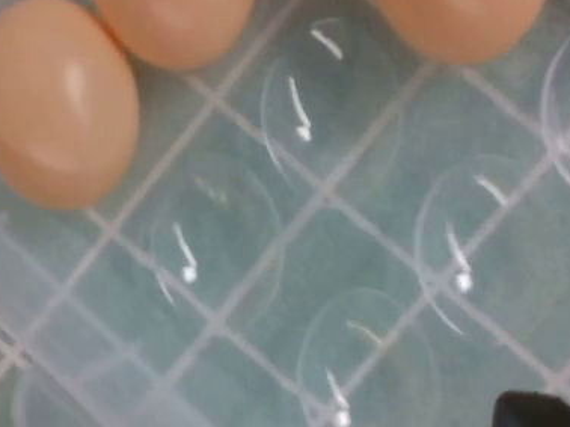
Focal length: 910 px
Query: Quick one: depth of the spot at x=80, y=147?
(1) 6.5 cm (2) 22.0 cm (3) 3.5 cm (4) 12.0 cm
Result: (2) 22.0 cm
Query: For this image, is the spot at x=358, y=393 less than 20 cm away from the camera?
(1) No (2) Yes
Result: (1) No
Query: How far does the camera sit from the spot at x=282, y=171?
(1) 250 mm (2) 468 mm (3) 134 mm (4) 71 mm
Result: (1) 250 mm
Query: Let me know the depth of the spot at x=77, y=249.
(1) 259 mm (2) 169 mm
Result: (1) 259 mm
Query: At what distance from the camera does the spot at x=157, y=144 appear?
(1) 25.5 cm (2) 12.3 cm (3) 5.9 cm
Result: (1) 25.5 cm
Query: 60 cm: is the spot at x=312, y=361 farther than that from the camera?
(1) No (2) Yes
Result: (1) No
